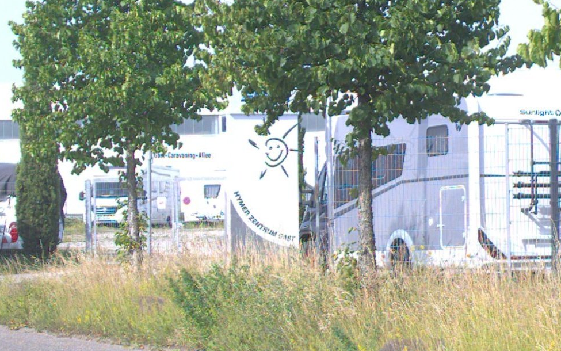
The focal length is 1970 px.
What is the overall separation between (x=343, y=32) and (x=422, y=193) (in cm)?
898

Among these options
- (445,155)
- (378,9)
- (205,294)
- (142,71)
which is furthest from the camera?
(445,155)

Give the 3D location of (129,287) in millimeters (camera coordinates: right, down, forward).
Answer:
(-1699, 1254, 22283)

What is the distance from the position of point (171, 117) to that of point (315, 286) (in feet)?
28.2

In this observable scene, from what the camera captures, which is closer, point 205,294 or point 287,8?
point 287,8

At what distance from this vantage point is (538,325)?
1271cm

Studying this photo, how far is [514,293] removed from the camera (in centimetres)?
1360

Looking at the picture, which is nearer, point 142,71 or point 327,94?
point 327,94

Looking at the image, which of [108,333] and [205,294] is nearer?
[205,294]

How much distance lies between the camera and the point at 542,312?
11.7 metres

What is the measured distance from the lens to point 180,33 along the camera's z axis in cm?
2385

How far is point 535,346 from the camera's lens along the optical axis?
12.6 meters

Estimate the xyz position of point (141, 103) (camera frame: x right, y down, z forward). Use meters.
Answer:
(-1.69, -0.87, 24.04)

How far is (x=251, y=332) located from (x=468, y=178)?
1028 cm

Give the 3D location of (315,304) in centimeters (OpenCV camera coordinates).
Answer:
(30, 110, 1700)

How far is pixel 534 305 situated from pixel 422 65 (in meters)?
4.93

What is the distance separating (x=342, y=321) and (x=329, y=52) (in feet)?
8.23

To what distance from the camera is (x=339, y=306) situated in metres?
16.9

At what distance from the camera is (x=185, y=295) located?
20911 mm

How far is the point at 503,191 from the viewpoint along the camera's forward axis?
2707 centimetres

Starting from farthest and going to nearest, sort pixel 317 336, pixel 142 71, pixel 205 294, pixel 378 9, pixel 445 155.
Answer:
pixel 445 155 → pixel 142 71 → pixel 205 294 → pixel 378 9 → pixel 317 336

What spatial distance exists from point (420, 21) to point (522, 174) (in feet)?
35.8

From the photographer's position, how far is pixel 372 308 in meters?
14.9
